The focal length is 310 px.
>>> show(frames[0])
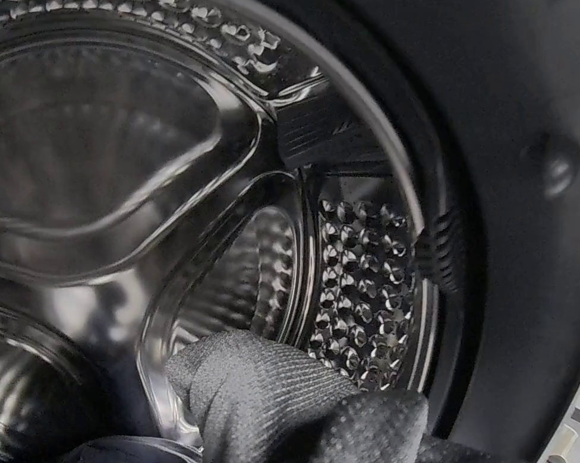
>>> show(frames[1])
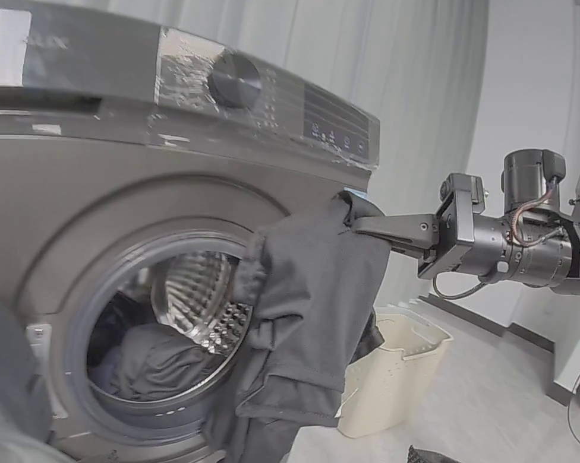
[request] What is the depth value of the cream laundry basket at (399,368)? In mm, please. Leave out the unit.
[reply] 825
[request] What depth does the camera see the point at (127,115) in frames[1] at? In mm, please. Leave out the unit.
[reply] 263
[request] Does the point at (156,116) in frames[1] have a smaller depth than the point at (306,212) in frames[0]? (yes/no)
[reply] yes
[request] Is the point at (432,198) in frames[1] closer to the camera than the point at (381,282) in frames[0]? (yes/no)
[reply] no
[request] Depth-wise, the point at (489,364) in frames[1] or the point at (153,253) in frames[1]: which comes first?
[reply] point at (153,253) in frames[1]
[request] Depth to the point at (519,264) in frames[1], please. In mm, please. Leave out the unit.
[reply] 254
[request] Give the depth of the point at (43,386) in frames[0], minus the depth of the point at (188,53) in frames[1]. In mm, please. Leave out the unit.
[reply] -76
